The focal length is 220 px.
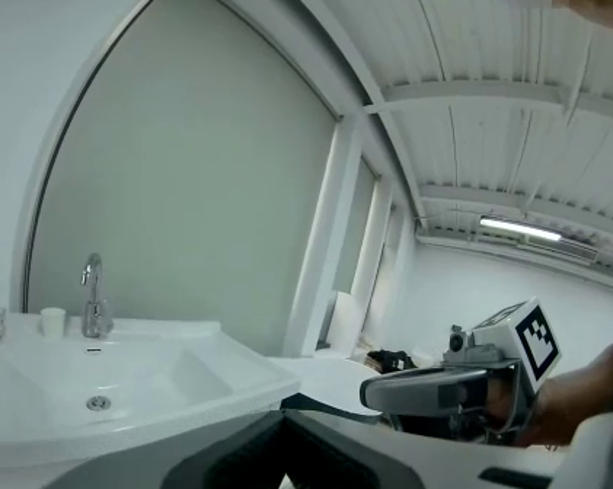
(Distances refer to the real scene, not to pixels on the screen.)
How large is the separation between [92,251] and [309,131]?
1544 mm

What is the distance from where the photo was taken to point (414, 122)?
210.2cm

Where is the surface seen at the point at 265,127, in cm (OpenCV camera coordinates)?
(-22.5, -70.9, 128.6)

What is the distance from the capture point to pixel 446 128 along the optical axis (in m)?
2.019

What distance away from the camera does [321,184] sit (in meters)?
1.802

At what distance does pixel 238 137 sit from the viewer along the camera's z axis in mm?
1133

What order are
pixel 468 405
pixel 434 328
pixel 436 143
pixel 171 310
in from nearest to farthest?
pixel 468 405 → pixel 171 310 → pixel 436 143 → pixel 434 328

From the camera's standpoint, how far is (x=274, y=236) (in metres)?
1.410

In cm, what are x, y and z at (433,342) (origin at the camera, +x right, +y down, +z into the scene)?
(243.0, 171.1, 361.5)

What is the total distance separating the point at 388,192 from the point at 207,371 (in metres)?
2.622

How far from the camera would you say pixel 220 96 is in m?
1.020

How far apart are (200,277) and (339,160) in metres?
1.400

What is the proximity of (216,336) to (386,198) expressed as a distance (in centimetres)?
240.8

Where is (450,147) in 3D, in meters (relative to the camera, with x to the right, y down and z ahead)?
(1.567, -1.112, 2.246)

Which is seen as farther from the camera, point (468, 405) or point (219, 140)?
point (219, 140)

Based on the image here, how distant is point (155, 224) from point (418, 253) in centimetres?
444.6

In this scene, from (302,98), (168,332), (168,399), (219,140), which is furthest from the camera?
(302,98)

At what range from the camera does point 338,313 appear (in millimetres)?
2466

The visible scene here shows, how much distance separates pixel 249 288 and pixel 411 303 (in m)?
3.713

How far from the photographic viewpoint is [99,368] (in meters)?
0.395

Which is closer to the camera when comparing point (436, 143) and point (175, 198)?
point (175, 198)

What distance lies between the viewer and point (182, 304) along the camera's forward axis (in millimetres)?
916

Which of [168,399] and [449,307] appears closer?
[168,399]
